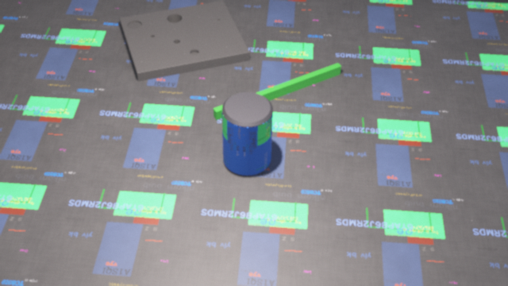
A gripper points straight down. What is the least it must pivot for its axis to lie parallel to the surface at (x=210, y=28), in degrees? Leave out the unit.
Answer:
90
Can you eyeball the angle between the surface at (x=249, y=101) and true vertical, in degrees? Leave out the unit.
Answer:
90
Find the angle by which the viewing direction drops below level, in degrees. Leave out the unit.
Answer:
45
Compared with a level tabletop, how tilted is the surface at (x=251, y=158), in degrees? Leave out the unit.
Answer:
90
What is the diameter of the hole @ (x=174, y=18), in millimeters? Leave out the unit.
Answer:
28
